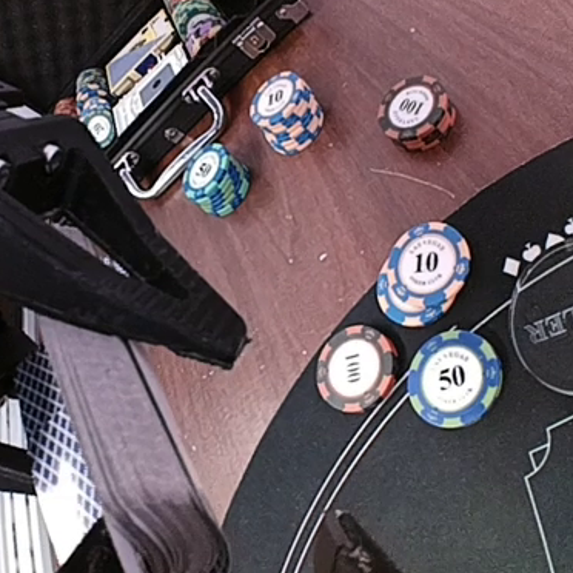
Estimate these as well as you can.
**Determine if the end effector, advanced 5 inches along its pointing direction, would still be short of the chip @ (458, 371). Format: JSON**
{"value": false}

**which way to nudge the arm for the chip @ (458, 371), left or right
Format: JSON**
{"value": "right"}

